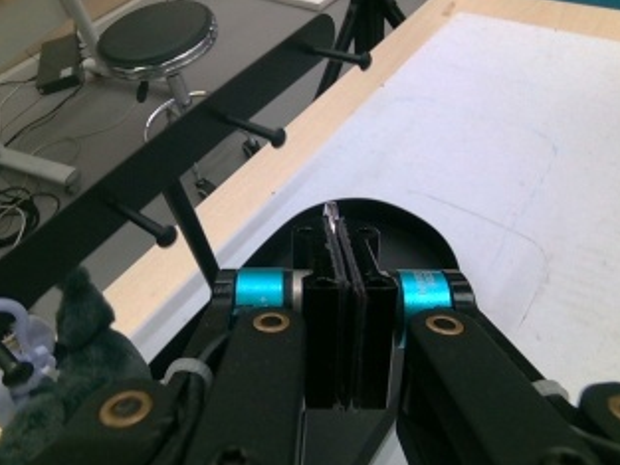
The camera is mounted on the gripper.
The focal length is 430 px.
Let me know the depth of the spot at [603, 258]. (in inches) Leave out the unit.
13.5
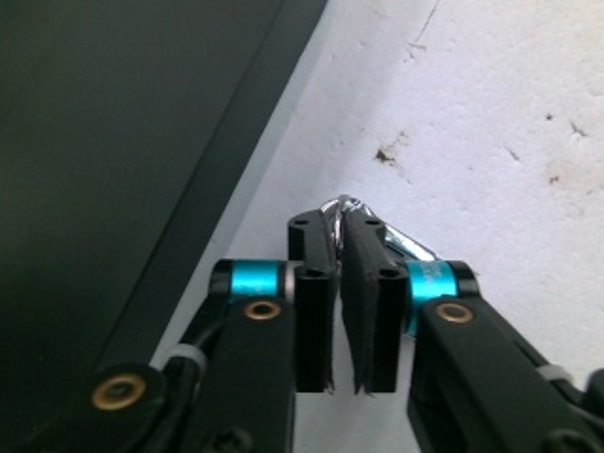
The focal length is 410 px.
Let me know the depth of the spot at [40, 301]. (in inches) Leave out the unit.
5.1
